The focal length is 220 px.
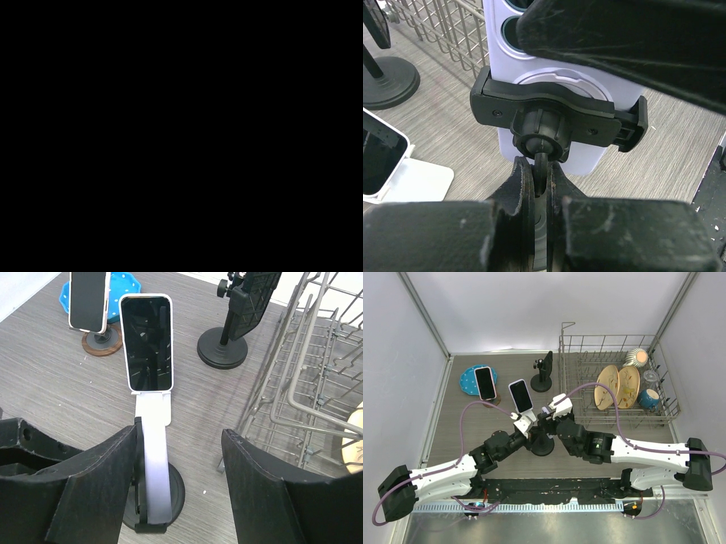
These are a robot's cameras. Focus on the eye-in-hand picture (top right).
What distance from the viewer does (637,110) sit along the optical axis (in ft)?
0.38

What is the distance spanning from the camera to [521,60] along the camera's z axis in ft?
0.35

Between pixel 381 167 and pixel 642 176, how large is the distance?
0.33 meters

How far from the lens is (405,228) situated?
0.104 ft

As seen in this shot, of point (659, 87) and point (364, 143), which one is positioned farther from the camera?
point (364, 143)

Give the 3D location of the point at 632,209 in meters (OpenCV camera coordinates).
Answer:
(0.013, 0.011, 0.034)

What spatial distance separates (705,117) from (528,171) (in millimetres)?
405

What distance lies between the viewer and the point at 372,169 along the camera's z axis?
22.2cm

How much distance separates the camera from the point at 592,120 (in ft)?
0.38

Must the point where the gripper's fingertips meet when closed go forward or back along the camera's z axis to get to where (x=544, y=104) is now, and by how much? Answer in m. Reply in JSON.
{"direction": "back", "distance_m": 0.036}

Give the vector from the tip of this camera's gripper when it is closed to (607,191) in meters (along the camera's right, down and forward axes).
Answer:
(0.088, 0.056, 0.155)

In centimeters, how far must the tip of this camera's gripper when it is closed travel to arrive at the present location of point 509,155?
3.4

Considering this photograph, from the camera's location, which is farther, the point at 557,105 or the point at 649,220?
the point at 557,105

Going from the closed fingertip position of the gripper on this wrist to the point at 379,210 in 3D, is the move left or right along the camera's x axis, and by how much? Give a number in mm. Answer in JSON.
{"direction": "left", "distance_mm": 22}

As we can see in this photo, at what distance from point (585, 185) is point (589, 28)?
0.864ft

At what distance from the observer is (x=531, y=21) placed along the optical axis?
72 millimetres

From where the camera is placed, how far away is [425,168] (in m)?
0.29

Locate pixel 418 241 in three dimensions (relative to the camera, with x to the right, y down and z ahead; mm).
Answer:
(-18, 14, 31)

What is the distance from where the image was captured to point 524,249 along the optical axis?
0.06 meters

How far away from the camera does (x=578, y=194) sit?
87 mm

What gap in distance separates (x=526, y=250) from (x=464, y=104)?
0.34 metres

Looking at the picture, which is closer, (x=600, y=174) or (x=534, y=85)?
(x=534, y=85)

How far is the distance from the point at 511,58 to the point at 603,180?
248 mm

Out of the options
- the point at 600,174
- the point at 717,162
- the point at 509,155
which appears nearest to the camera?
the point at 509,155

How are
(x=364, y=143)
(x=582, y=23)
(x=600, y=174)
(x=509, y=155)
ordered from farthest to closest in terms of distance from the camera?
1. (x=600, y=174)
2. (x=364, y=143)
3. (x=509, y=155)
4. (x=582, y=23)

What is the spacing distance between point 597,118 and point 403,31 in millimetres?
510

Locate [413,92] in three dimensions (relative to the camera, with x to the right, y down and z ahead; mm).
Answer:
(-218, -75, 367)
